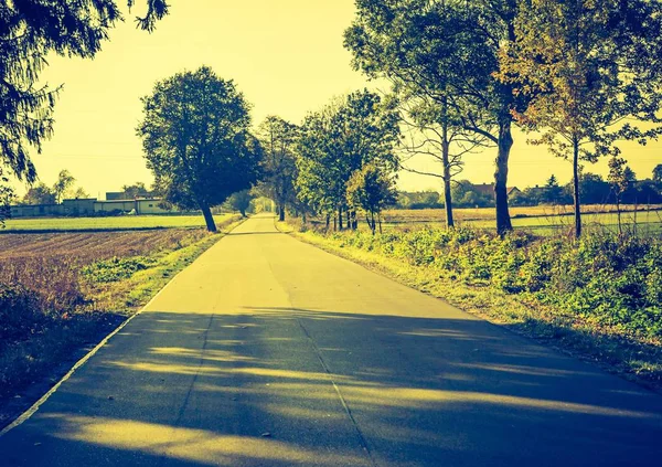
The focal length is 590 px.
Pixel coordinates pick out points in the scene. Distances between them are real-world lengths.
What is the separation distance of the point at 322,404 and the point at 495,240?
13.6 m

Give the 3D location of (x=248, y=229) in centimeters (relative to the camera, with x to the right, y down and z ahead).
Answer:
(-963, -52, 6875)

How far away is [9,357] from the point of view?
8438 millimetres

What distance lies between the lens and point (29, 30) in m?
12.2

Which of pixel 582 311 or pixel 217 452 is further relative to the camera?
pixel 582 311

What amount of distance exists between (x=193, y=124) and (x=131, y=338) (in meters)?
47.2

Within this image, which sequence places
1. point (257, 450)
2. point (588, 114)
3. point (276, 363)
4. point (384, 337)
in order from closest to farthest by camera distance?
point (257, 450), point (276, 363), point (384, 337), point (588, 114)

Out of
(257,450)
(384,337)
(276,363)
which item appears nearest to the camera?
(257,450)

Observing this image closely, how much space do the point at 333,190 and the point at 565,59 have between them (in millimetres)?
29304

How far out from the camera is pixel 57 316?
38.0 ft

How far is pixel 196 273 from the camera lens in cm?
2152

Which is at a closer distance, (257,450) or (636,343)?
(257,450)

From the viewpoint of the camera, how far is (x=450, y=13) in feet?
75.4

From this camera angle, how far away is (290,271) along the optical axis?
21.1 m

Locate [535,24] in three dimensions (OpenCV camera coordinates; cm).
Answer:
(575, -586, 1648)

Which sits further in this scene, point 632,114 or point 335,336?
point 632,114

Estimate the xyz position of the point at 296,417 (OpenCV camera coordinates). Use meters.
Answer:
(-0.34, 1.79, 5.69)

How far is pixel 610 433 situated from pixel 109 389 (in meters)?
5.35

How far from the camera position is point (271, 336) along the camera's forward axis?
9.75m

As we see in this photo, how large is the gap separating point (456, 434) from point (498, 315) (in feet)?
21.6

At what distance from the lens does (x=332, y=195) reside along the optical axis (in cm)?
4469

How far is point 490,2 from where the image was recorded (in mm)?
22406

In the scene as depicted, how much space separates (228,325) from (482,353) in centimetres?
485
